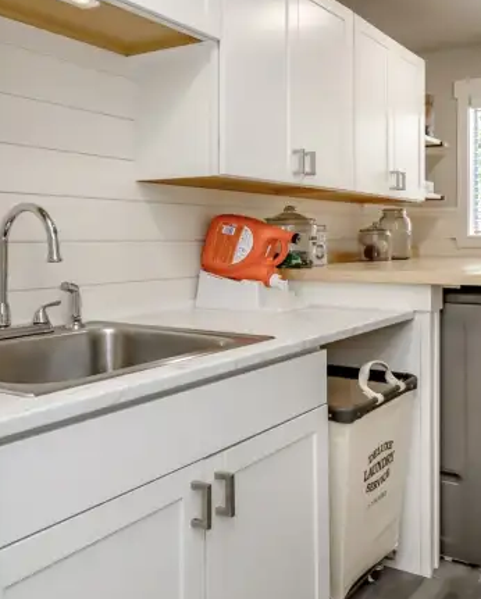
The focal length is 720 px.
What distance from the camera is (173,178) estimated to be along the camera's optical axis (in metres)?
2.16

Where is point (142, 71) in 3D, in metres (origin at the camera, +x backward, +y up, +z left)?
(-2.17, 0.68, 0.29)

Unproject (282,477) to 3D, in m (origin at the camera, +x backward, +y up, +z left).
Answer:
(-1.64, -0.41, -0.10)

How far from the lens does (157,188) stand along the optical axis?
2.34 metres

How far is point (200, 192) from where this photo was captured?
8.36 feet

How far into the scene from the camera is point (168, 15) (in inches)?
71.5

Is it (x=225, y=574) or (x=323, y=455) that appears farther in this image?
(x=323, y=455)

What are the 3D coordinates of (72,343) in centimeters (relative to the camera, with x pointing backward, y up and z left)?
(-190, -12, 44)

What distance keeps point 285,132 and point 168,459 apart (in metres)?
1.33

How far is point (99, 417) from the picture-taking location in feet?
3.82

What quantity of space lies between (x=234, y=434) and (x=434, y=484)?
45.5 inches

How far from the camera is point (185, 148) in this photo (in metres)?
2.10

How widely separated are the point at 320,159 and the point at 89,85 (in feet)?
2.77

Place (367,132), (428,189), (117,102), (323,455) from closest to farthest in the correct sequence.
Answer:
(323,455) < (117,102) < (367,132) < (428,189)

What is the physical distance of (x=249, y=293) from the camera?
94.6 inches

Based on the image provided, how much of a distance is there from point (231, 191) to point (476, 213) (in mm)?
1978

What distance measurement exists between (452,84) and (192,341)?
2968 millimetres

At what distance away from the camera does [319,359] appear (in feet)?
5.87

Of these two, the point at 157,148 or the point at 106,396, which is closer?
the point at 106,396

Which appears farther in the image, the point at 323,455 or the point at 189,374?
the point at 323,455

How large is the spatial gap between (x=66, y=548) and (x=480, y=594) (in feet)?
5.18

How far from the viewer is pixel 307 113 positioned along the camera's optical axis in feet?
7.94

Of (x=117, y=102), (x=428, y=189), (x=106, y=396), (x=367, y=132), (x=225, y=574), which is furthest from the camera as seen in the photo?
(x=428, y=189)
